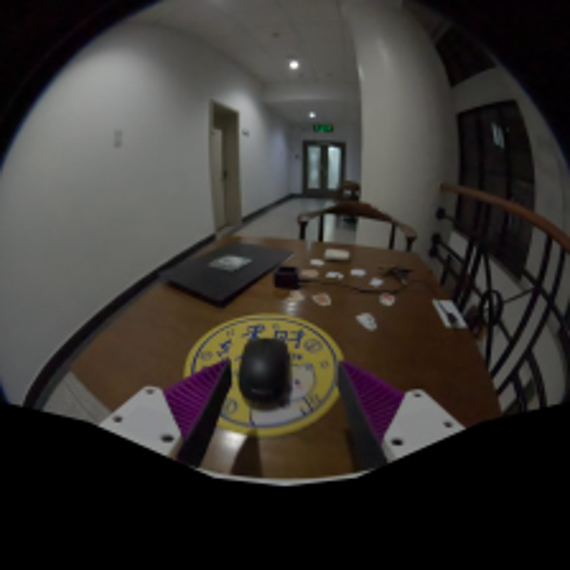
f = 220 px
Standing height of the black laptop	0.016 metres.
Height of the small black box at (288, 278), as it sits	0.029 metres.
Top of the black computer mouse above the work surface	0.046 metres.
